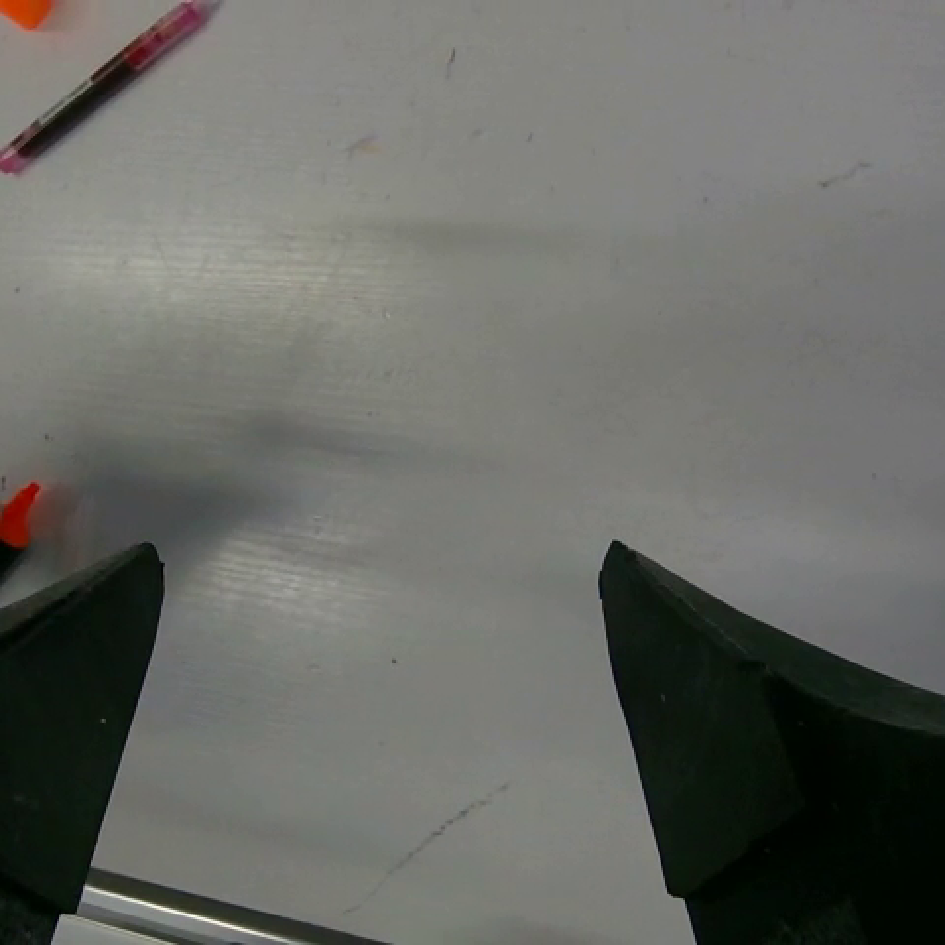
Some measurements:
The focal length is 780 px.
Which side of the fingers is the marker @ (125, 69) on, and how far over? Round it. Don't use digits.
Left eleven centimetres
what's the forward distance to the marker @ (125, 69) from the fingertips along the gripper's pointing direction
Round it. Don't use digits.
Twenty-five centimetres
